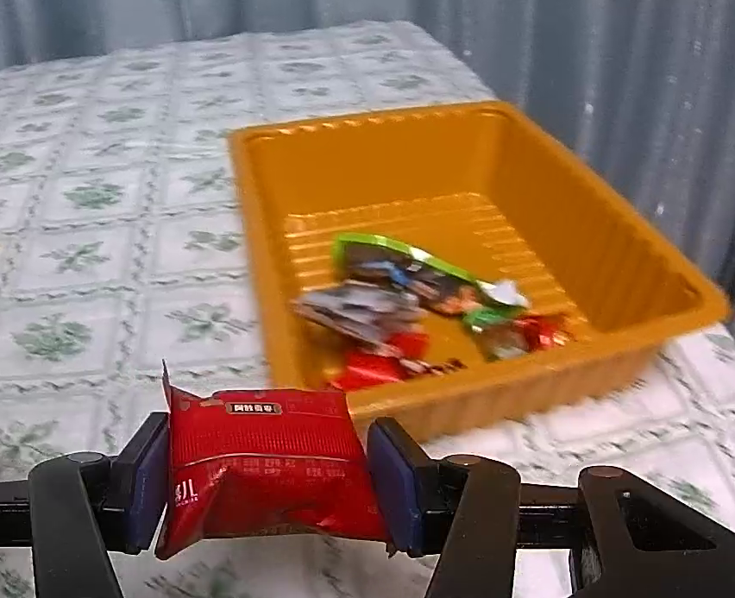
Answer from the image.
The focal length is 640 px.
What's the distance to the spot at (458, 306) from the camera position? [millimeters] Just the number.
356
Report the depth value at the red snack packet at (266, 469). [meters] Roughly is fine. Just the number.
0.12
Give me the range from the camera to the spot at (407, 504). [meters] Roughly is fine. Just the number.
0.10
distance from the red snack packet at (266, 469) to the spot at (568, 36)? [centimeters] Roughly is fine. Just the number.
103
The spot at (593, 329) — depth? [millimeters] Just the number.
357
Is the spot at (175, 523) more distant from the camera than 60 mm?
Yes
